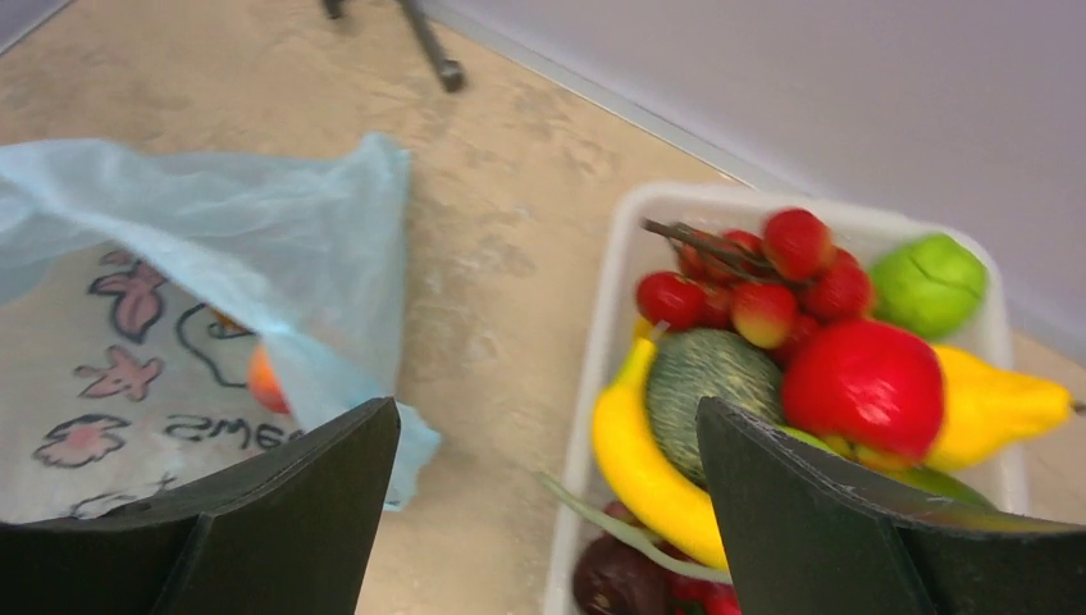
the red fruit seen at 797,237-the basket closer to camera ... the red fruit
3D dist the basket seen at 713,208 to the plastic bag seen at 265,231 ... 29 cm
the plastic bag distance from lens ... 29 cm
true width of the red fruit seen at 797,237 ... 4 cm
